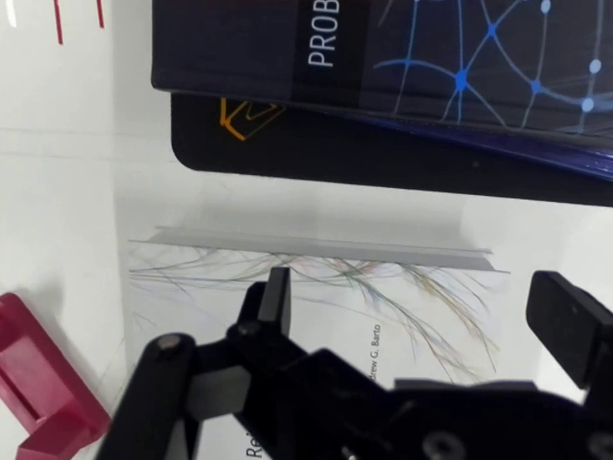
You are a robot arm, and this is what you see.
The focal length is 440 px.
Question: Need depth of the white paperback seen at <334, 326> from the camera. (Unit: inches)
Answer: The camera is 10.9 inches from the white paperback seen at <334, 326>.

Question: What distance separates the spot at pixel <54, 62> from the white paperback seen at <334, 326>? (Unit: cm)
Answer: 26.0 centimetres

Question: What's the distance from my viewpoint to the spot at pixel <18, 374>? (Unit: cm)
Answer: Depth: 35.8 centimetres.

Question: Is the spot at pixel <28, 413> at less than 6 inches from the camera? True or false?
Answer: False.

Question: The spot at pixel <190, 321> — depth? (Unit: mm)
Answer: Looks like 296 millimetres.

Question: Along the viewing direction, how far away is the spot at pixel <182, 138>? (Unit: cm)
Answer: 30.1 centimetres.

